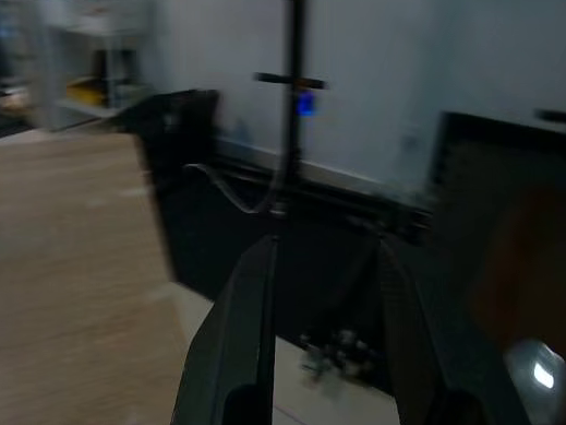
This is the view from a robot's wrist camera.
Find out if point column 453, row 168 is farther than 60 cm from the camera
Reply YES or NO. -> YES
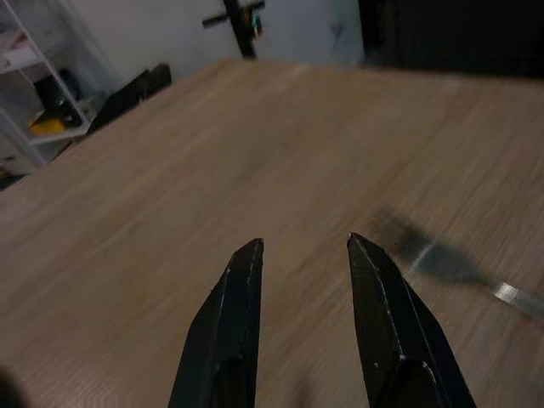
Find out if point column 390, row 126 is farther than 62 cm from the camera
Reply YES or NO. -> NO
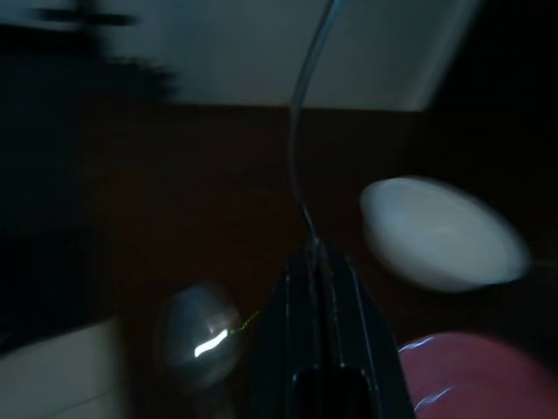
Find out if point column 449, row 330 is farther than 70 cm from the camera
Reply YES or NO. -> NO
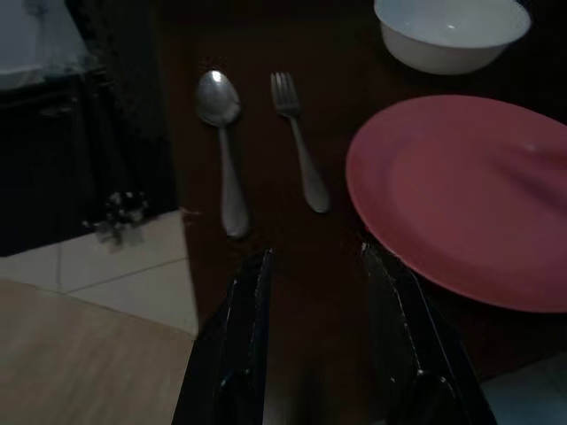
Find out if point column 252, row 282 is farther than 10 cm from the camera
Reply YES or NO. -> NO
